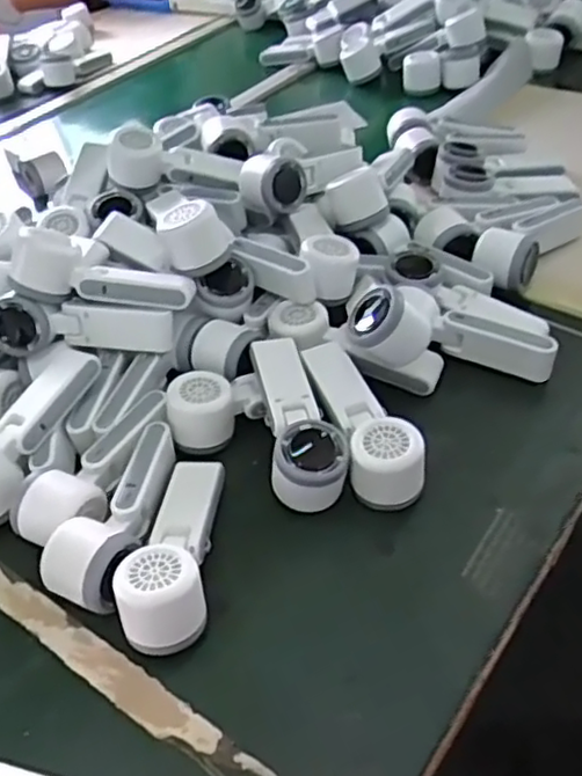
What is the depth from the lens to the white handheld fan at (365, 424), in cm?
62.3
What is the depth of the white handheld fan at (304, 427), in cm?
62.3
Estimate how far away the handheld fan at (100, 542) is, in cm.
57.6
